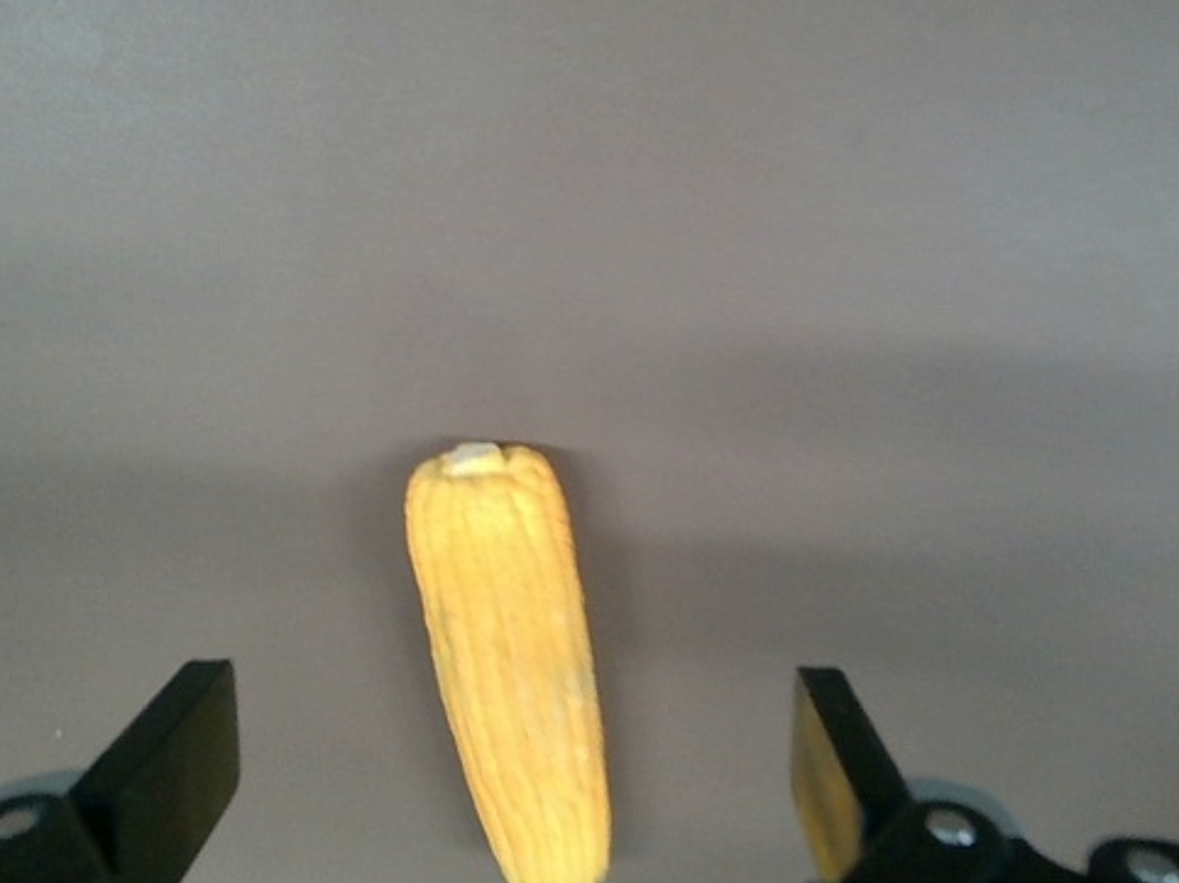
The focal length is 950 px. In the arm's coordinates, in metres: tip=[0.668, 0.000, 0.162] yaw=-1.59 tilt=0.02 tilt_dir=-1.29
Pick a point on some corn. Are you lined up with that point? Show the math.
Corn: pixel (490, 536)
Spot straight below the gripper: (537, 496)
Offset right in the image ~ -0.015 m
Offset up in the image ~ -0.010 m
Image right, in the arm's axes = (cos(yaw), sin(yaw)) = (cos(-1.59), sin(-1.59)) = (-0.019, -1.000)
Image up, in the arm's axes = (-sin(yaw), cos(yaw)) = (1.000, -0.019)
Move = offset right * image right + offset up * image up = -0.015 * (-0.019, -1.000) + (-0.010) * (1.000, -0.019) = (-0.010, 0.015) m
Target = tip + move = (0.668, 0.000) + (-0.010, 0.015) = (0.658, 0.015) m
Distance to move = sqrt((-0.010)**2 + 0.015**2) = 0.018 m
Lined up (within 0.02 m)? 0.018 < 0.02, so yes
